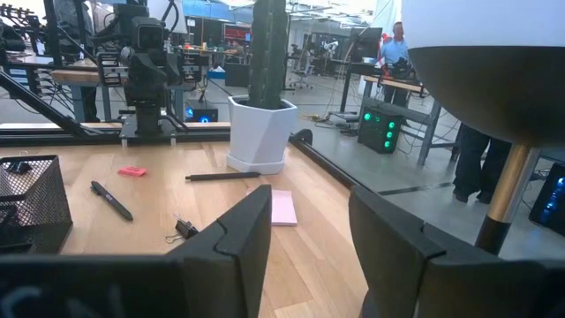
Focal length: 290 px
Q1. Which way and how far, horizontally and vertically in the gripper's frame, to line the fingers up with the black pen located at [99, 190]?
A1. 29.7 centimeters to the left and 14.4 centimeters down.

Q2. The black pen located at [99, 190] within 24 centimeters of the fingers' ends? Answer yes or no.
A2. No.

